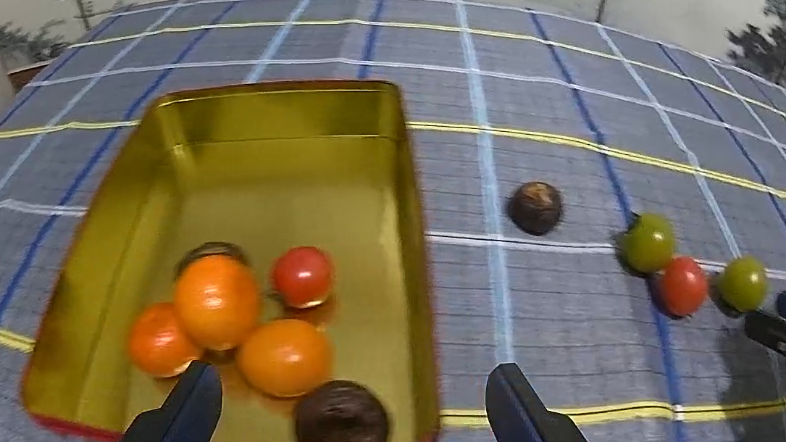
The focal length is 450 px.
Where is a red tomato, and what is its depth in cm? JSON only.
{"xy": [303, 270], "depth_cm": 21.5}
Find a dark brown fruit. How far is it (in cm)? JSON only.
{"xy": [343, 417], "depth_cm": 16.5}
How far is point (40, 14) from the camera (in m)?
1.086
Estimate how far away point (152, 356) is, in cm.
18.5
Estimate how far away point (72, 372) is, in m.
0.189
